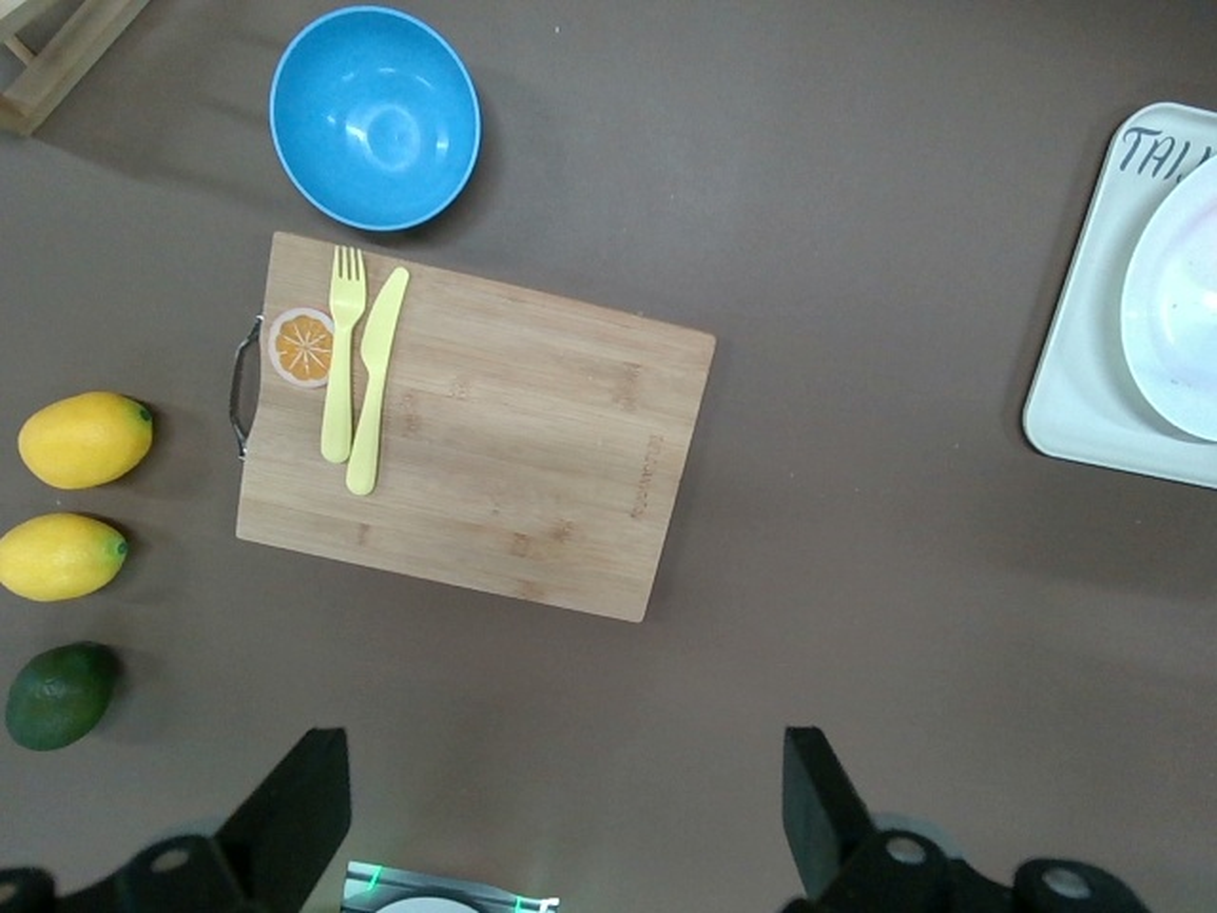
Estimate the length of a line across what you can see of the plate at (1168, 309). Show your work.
Actual size: about 17.2 cm
Edge pixels: (1168, 196), (1168, 421)
Size in the image = 421 - 196 = 225 px
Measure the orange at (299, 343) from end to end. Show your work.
Actual size: about 5.6 cm
Edge pixels: (296, 384), (302, 308)
Size in the image = sqrt((302 - 296)^2 + (384 - 308)^2) = 76 px
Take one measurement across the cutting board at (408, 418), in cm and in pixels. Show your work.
Actual size: about 32.7 cm
Edge pixels: (258, 385), (679, 480)
Size in the image = sqrt((679 - 258)^2 + (480 - 385)^2) = 432 px
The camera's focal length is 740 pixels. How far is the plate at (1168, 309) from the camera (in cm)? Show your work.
Distance from the camera = focal length * actual size / size in the image = 740 * 17.2 / 225 = 56.6 cm
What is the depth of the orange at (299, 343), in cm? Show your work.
Distance from the camera = focal length * actual size / size in the image = 740 * 5.6 / 76 = 54.5 cm
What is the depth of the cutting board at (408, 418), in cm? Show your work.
Distance from the camera = focal length * actual size / size in the image = 740 * 32.7 / 432 = 56.0 cm
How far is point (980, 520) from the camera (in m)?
0.602
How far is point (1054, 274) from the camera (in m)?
0.561
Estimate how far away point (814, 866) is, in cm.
12.4
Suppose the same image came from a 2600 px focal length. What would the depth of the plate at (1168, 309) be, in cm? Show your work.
Distance from the camera = focal length * actual size / size in the image = 2600 * 17.2 / 225 = 198.8 cm
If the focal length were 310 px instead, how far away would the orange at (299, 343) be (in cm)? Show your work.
Distance from the camera = focal length * actual size / size in the image = 310 * 5.6 / 76 = 22.8 cm
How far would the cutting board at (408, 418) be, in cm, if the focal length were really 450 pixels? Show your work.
Distance from the camera = focal length * actual size / size in the image = 450 * 32.7 / 432 = 34.1 cm
